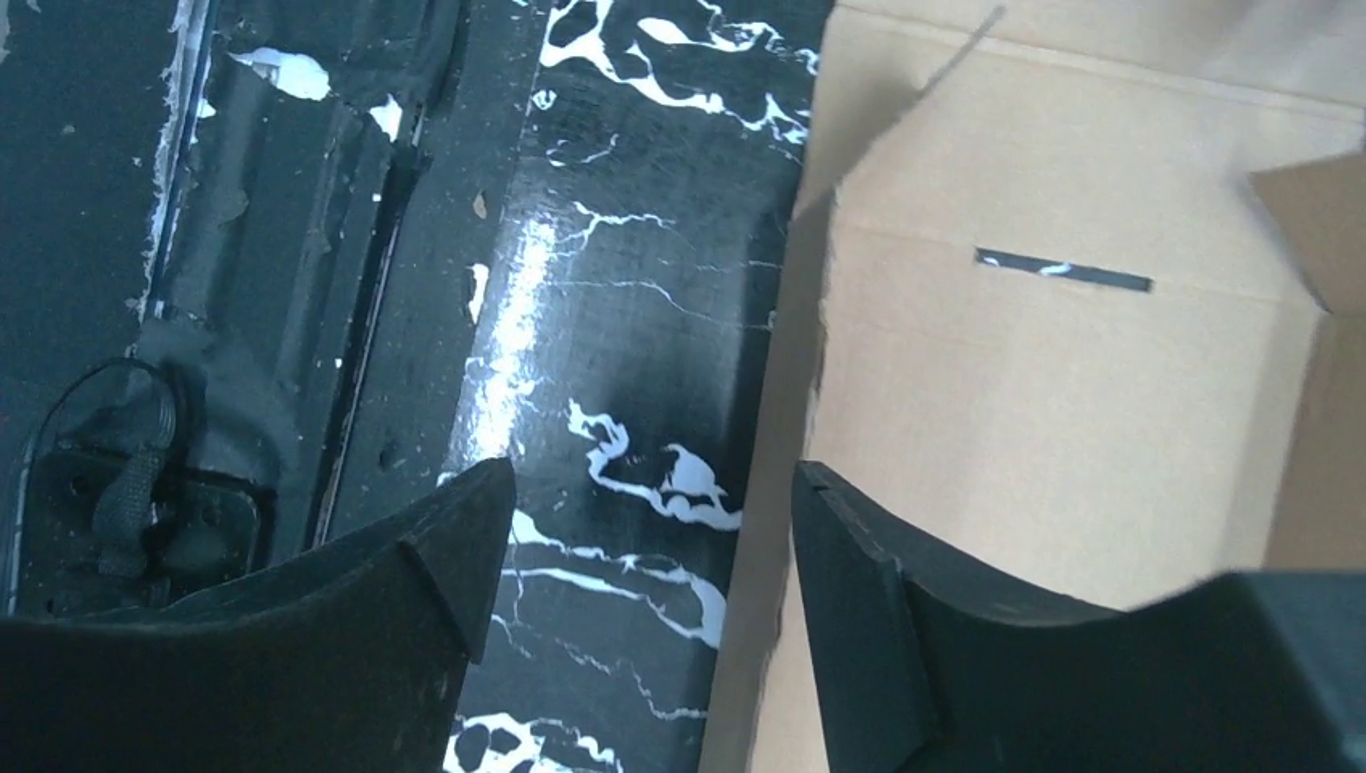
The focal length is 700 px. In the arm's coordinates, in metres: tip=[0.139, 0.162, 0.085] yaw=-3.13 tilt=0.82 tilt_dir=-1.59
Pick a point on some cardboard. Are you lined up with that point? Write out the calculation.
Cardboard: at (1107, 430)
Spot straight below the gripper: (646, 436)
Offset right in the picture ≈ 0.152 m
Offset up in the picture ≈ 0.001 m
Picture right, in the arm's axes = (cos(yaw), sin(yaw)) = (cos(-3.13), sin(-3.13)) = (-1.000, -0.012)
Picture up, in the arm's axes = (-sin(yaw), cos(yaw)) = (0.012, -1.000)
Move = offset right * picture right + offset up * picture up = 0.152 * (-1.000, -0.012) + 0.001 * (0.012, -1.000) = (-0.152, -0.003) m
New position = tip + move = (0.139, 0.162) + (-0.152, -0.003) = (-0.013, 0.159) m
Distance to move = sqrt((-0.152)^2 + (-0.003)^2) = 0.152 m
Lined up (within 0.02 m)? 0.152 >= 0.02, so no
